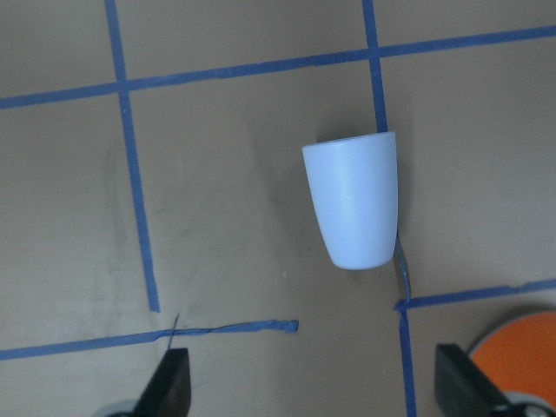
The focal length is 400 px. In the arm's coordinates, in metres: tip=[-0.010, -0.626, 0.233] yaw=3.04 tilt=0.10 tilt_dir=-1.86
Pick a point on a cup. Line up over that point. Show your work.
Cup: at (352, 173)
Spot straight below the gripper: (290, 267)
Offset right in the picture ~ 0.048 m
Offset up in the picture ~ 0.084 m
Picture right, in the arm's axes = (cos(yaw), sin(yaw)) = (cos(3.04), sin(3.04)) = (-0.995, 0.101)
Picture up, in the arm's axes = (-sin(yaw), cos(yaw)) = (-0.101, -0.995)
Move = offset right * picture right + offset up * picture up = 0.048 * (-0.995, 0.101) + 0.084 * (-0.101, -0.995) = (-0.056, -0.079) m
New position = tip + move = (-0.010, -0.626) + (-0.056, -0.079) = (-0.066, -0.705) m
Length of the move = sqrt((-0.056)**2 + (-0.079)**2) = 0.097 m
Lined up before the move (within 0.02 m)? 0.097 >= 0.02, so no
